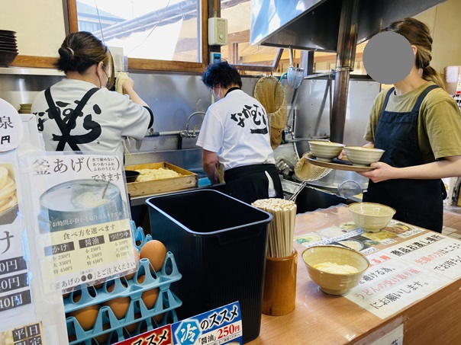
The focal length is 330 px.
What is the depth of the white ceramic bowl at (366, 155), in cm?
146.9
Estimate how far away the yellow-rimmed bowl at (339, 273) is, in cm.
105.5
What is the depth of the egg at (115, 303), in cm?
66.0
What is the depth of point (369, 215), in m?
1.482
